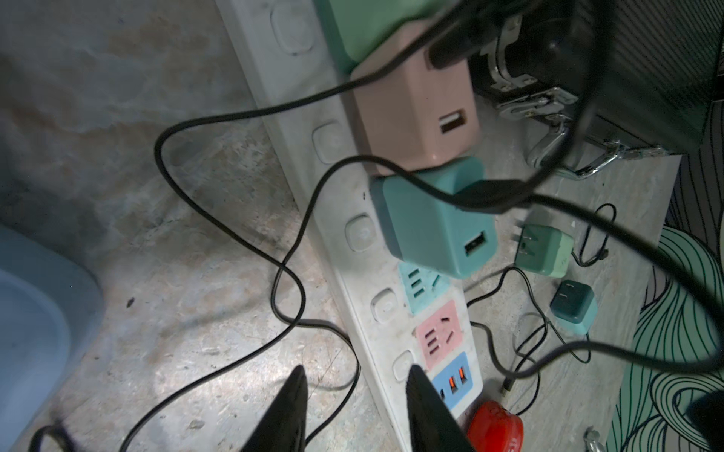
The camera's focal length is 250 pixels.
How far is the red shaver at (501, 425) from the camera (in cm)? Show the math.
Actual size ≈ 5.0 cm
Opposite edges: (467, 425), (523, 425)
Apparent size = 523 − 467 = 56 px
Depth = focal length × actual size ÷ apparent size = 250 × 5.0 ÷ 56 = 22.3 cm
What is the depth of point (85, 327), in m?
0.09
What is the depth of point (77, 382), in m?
0.11
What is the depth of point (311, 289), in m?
0.15
